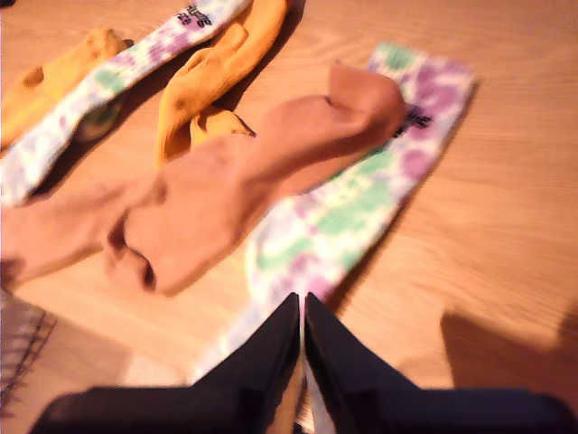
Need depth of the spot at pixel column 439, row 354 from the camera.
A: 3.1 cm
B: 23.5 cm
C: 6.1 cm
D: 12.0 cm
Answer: B: 23.5 cm
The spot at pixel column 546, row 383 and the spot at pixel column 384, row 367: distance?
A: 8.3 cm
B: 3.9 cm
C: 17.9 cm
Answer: C: 17.9 cm
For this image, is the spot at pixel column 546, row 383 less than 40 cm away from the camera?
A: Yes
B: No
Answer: A: Yes
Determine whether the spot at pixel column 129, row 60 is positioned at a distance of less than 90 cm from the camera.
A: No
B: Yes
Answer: B: Yes
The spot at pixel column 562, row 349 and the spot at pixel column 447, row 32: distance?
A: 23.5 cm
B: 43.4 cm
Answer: A: 23.5 cm
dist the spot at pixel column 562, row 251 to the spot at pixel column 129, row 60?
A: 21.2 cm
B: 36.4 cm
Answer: B: 36.4 cm
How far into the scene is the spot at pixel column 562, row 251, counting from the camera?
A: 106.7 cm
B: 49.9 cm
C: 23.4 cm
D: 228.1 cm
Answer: C: 23.4 cm
